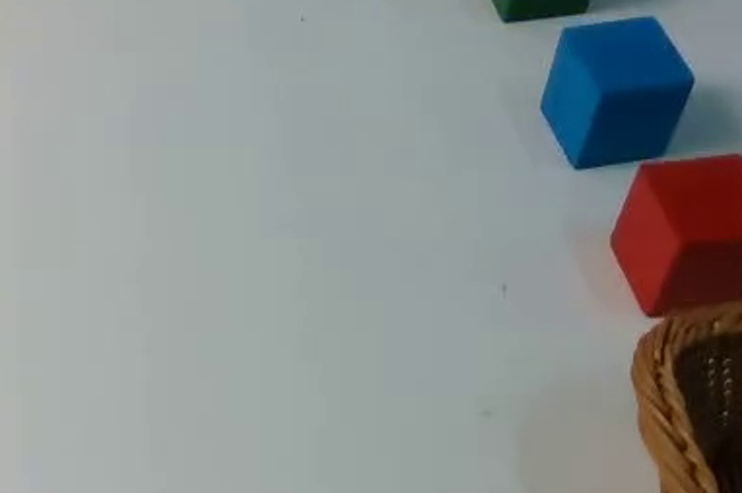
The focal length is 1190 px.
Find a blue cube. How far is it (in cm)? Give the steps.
Location: (618, 90)
Edges: (543, 101), (691, 83)
Apparent span = √((691 - 543)² + (101 - 83)²) = 149 px
Physical span ≈ 7.4 cm
Depth = focal length × physical span / apparent span = 1190 × 7.4 / 149 = 59.1 cm
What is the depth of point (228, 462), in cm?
49.5
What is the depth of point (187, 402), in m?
0.512
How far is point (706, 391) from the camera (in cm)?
47.4
